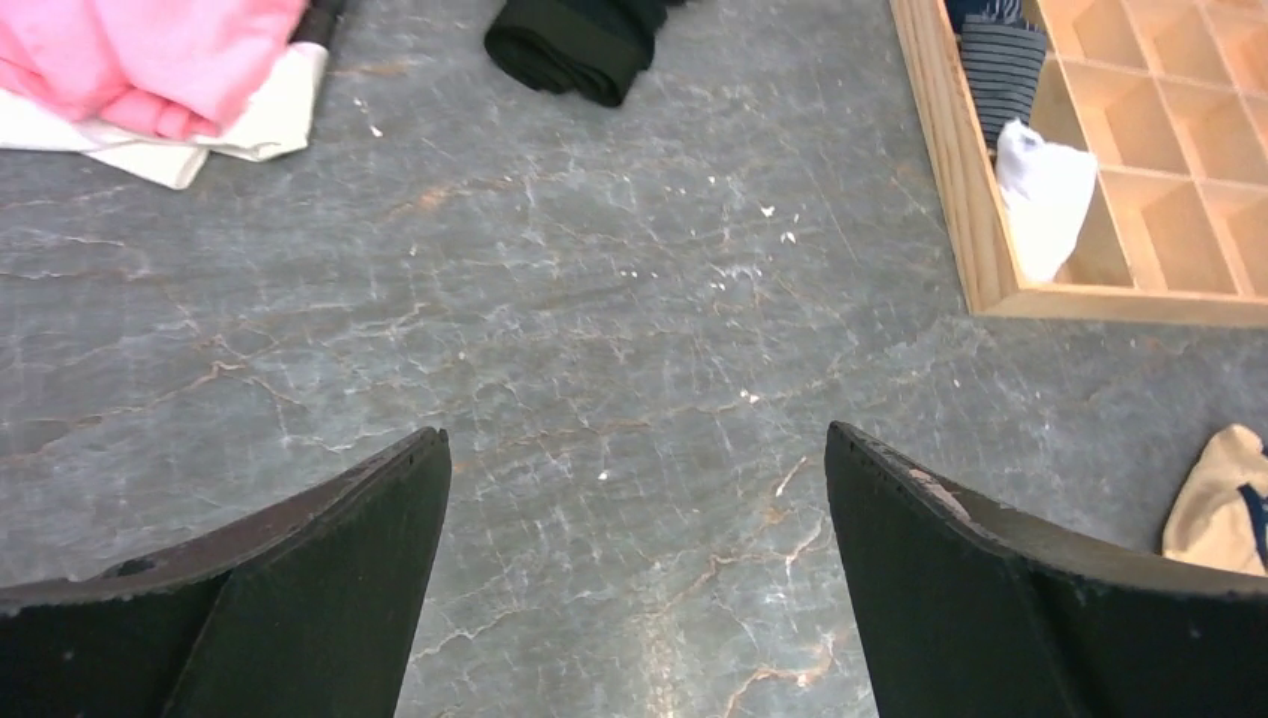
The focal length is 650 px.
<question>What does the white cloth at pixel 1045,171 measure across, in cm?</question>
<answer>Around 6.1 cm</answer>
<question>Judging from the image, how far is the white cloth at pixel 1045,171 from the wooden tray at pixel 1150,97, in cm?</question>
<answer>Around 23.5 cm</answer>
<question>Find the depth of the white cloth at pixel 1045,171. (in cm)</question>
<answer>Around 44.4 cm</answer>
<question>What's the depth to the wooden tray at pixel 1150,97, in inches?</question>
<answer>Around 22.4 in</answer>
